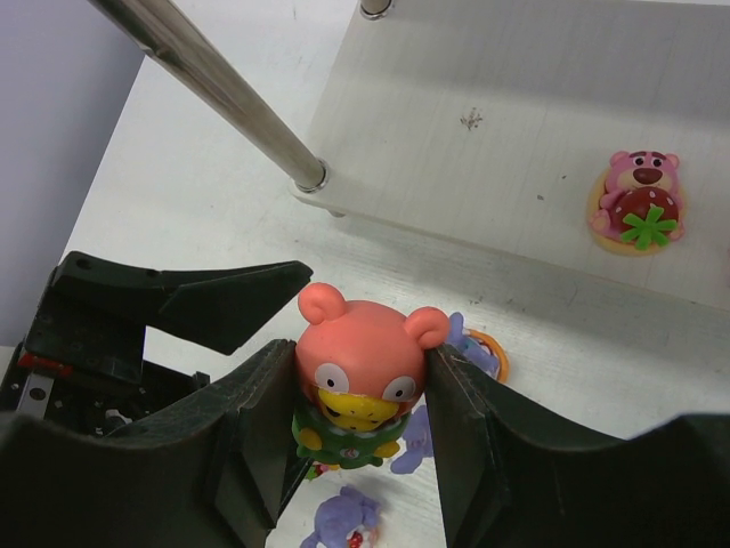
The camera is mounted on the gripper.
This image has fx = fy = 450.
Comparing point (280, 271) with point (245, 77), the object at greater depth is point (245, 77).
The nearer to the camera, of point (581, 102) and point (300, 54), is point (581, 102).
The camera sees point (643, 66) at a depth of 11.9 in.
